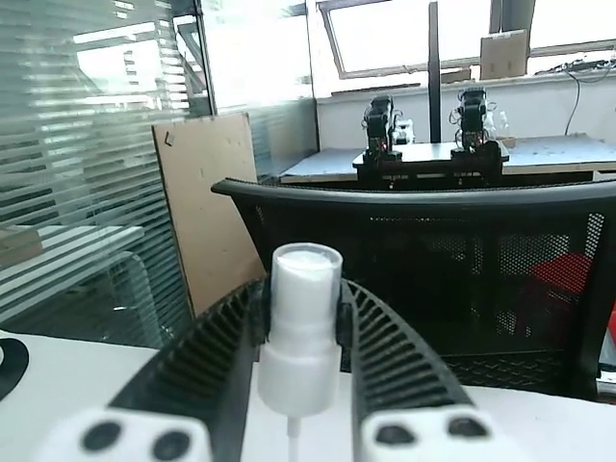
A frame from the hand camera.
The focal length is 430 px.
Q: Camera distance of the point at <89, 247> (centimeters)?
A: Roughly 92.2 centimeters.
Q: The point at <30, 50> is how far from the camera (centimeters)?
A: Roughly 79.3 centimeters.
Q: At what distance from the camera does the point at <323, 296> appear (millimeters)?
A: Roughly 128 millimeters.
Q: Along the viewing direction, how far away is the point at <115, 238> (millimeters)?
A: Roughly 988 millimeters.
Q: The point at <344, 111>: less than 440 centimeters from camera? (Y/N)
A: Y.
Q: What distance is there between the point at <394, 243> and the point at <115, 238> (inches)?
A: Roughly 27.4 inches.
